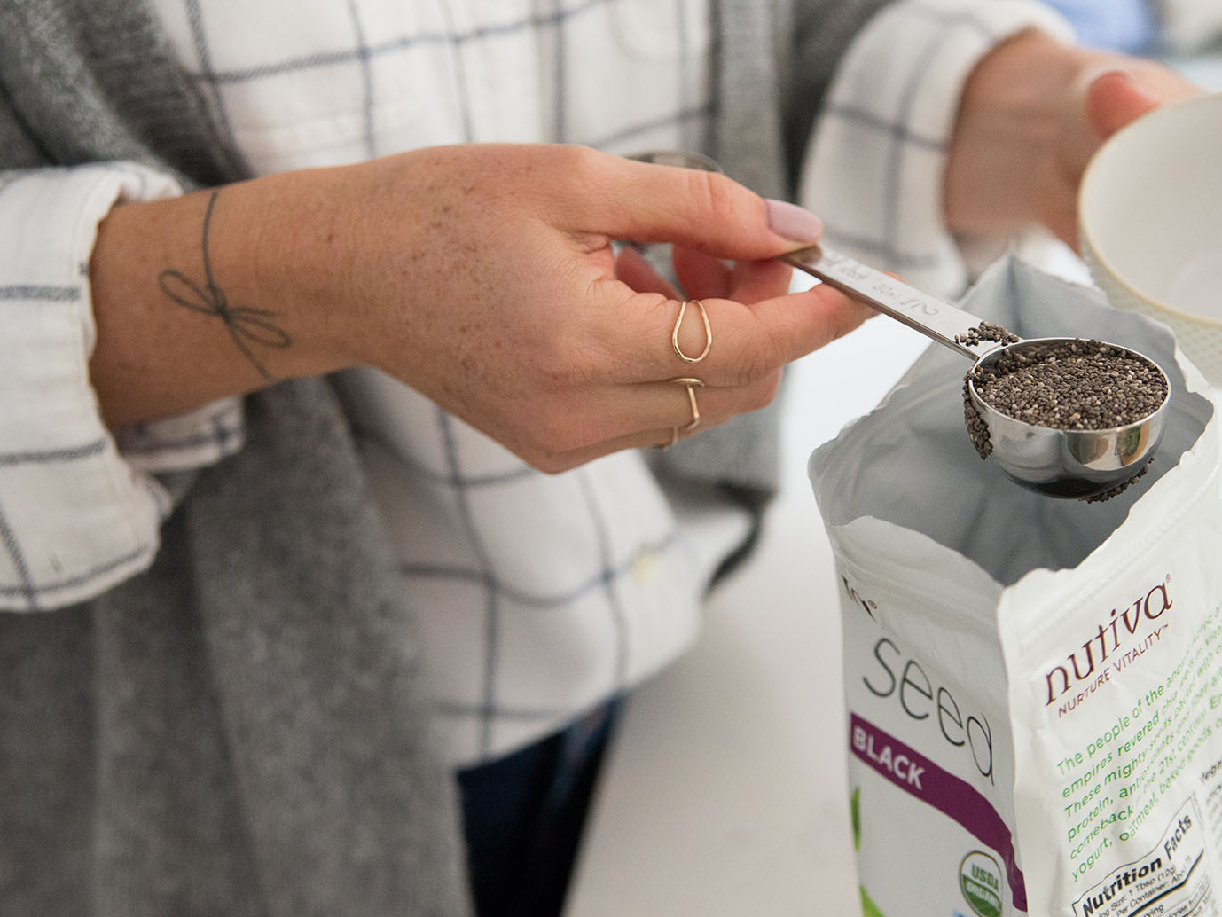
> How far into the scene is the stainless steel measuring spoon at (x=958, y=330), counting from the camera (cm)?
35.4
